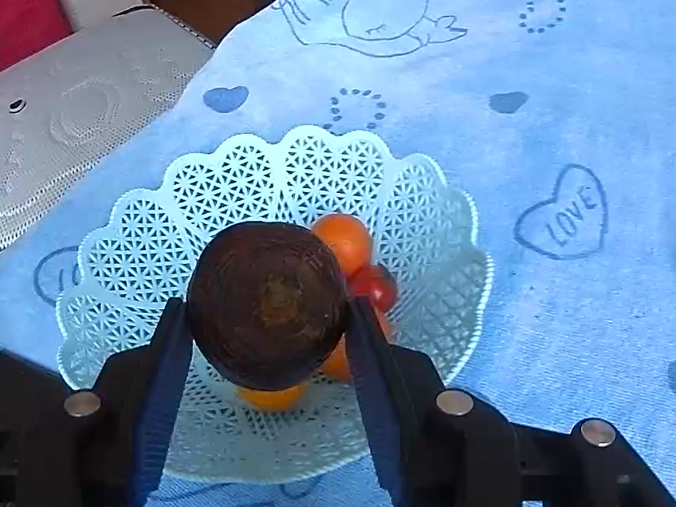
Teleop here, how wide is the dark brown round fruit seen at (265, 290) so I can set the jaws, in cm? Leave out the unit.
4.0

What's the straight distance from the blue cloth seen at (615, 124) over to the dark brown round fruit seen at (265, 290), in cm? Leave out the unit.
32.1

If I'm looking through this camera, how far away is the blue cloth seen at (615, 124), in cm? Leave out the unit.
29.5

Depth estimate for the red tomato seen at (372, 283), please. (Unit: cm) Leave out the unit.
24.0

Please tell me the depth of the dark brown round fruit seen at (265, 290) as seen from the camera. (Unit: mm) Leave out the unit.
115

